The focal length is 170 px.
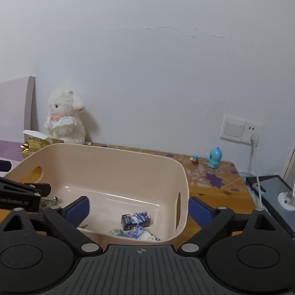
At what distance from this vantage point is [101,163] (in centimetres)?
35.4

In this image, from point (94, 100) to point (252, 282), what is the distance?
652mm

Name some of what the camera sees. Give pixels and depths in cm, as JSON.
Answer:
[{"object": "small dark blue carton", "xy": [136, 219], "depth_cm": 29.1}, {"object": "small blue figurine", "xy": [214, 157], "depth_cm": 54.3}, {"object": "wooden desk", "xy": [217, 195], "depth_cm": 41.6}]

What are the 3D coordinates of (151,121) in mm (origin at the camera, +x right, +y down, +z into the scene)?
(17, -93, 608)

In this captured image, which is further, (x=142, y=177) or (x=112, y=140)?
(x=112, y=140)

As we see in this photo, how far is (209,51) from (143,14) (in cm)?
26.0

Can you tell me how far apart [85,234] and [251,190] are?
585mm

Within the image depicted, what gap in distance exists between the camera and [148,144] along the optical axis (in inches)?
25.32

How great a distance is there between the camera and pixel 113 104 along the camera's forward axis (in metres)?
0.600

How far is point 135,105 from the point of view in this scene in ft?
1.946

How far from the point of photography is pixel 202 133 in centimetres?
60.0

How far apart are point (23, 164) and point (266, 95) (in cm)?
76.5

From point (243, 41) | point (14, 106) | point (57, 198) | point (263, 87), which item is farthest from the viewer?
point (14, 106)

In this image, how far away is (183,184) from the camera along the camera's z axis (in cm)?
26.4

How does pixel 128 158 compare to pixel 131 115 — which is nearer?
pixel 128 158

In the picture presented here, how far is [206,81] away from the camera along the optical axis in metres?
0.528

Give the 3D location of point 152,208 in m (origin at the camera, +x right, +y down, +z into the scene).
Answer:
(0.013, 0.132, 0.351)

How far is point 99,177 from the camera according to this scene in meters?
0.367
